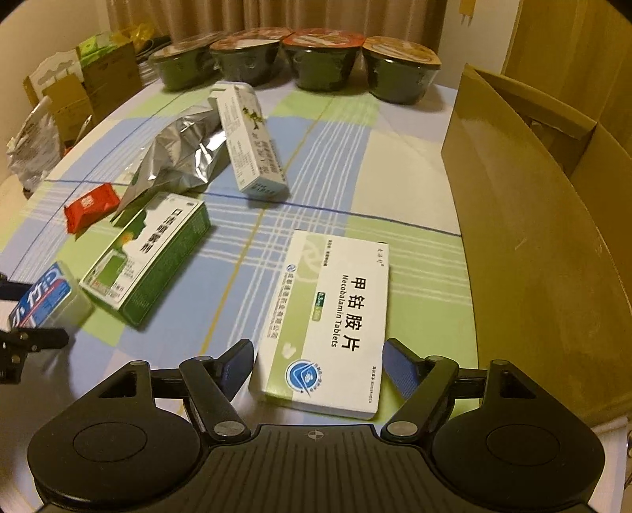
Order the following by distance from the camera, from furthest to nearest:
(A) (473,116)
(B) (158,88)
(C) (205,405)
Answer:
(B) (158,88), (A) (473,116), (C) (205,405)

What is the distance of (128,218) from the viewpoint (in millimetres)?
256

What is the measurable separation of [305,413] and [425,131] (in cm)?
38.1

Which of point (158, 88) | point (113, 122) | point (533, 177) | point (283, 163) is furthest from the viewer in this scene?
point (158, 88)

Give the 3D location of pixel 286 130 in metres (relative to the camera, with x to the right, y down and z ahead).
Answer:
(-0.036, -0.182, 0.344)

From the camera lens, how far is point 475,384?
76 mm

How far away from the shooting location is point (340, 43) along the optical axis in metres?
0.36

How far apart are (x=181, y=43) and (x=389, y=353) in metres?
0.65

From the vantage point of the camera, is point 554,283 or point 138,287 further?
point 138,287

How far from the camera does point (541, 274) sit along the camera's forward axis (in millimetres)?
118

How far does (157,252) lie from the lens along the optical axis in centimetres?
19.3

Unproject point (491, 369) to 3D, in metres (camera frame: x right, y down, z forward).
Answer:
(0.055, 0.029, 0.076)

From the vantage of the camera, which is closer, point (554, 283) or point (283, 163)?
point (554, 283)

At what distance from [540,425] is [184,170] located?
310 mm

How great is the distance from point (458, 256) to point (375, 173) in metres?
0.12

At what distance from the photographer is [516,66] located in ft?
1.29

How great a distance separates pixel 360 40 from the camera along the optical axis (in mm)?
383

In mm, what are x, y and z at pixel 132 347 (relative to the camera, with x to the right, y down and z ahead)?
(-131, 53, 181)

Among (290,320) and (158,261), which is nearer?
(290,320)

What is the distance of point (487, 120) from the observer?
18.4cm

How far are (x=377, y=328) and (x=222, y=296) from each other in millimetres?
119

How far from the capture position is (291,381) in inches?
5.06

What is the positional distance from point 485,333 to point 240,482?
187 millimetres
